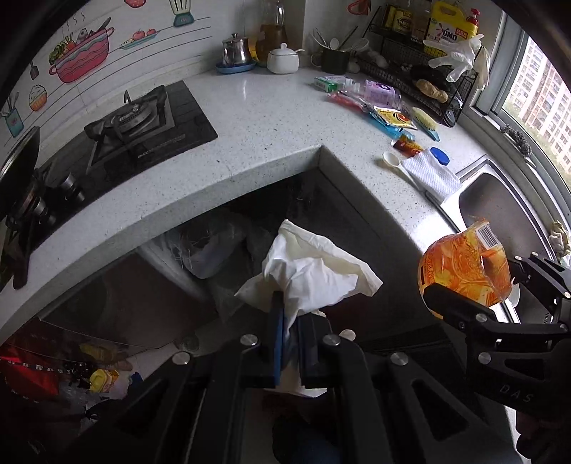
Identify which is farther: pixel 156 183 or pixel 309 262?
pixel 156 183

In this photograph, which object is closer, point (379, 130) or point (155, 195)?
point (155, 195)

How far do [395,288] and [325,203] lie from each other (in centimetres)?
19.6

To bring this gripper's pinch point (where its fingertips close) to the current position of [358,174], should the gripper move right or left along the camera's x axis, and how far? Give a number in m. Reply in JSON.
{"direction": "right", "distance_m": 0.098}

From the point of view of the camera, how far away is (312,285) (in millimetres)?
109

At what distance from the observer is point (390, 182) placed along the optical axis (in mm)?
276

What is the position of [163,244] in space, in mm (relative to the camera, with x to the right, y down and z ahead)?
(-264, 11, 413)

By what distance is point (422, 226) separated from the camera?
24.1 cm

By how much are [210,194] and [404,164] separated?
0.288m

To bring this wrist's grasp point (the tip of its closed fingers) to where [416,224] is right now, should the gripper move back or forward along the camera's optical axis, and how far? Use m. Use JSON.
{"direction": "forward", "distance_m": 0.112}

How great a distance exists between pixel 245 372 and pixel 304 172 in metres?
0.384

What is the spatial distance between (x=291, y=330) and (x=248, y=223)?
544 millimetres

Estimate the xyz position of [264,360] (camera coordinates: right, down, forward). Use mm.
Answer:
(-8, 43, 69)

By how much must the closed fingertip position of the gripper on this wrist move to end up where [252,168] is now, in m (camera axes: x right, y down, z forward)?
(-0.046, -0.129, 0.147)

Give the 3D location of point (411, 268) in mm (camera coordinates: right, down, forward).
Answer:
(166, 40, 255)

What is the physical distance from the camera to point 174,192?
0.252 metres

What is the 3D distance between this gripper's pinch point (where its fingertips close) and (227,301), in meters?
0.727

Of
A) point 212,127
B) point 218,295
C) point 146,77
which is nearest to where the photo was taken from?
point 212,127

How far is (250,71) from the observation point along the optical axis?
497 millimetres

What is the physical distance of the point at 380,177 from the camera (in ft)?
0.919

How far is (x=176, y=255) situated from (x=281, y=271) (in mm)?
448

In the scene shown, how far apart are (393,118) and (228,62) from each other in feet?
1.550

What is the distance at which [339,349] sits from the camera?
2.76 inches

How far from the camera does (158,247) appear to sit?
38.0cm

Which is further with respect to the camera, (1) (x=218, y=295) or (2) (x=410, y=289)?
(1) (x=218, y=295)

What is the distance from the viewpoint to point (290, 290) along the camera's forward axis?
10.7 centimetres

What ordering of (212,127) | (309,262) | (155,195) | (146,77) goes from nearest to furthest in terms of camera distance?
1. (309,262)
2. (155,195)
3. (212,127)
4. (146,77)
